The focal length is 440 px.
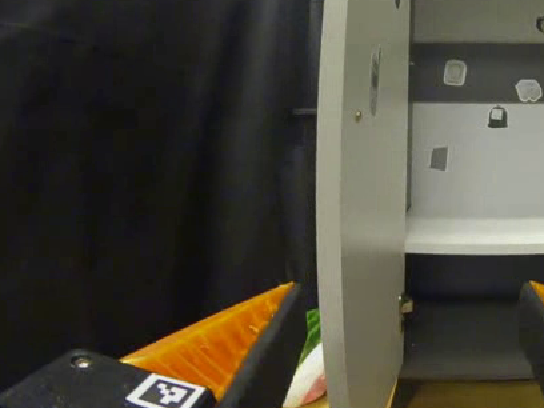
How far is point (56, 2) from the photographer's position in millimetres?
482

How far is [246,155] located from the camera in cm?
100.9

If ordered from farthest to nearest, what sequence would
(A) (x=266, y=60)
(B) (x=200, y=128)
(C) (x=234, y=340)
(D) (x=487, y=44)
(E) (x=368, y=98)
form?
(A) (x=266, y=60) > (B) (x=200, y=128) > (D) (x=487, y=44) > (E) (x=368, y=98) > (C) (x=234, y=340)

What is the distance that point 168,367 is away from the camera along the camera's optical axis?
109 millimetres

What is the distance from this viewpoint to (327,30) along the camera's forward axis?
0.694ft

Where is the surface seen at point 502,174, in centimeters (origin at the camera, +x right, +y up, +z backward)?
(37.6, 4.5, -62.9)

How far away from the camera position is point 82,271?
2.027ft

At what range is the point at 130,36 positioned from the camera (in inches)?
24.74

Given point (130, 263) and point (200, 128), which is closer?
point (130, 263)

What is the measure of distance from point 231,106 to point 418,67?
0.452m

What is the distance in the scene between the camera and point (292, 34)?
3.386 feet

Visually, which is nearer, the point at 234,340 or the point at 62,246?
the point at 234,340

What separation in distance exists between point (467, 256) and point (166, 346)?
2.133 ft

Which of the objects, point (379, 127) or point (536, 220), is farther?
point (536, 220)

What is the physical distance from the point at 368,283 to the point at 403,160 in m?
0.184

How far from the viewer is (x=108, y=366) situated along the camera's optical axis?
9.7 centimetres

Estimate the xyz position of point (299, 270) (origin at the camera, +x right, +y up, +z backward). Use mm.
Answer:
(64, -200, -1131)

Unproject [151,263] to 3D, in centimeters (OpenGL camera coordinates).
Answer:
(-22.6, -13.1, -76.4)

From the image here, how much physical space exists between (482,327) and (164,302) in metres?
0.557

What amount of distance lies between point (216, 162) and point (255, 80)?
254mm

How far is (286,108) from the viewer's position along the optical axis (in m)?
1.058

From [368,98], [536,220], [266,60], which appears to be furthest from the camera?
[266,60]

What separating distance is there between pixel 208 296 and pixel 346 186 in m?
0.764
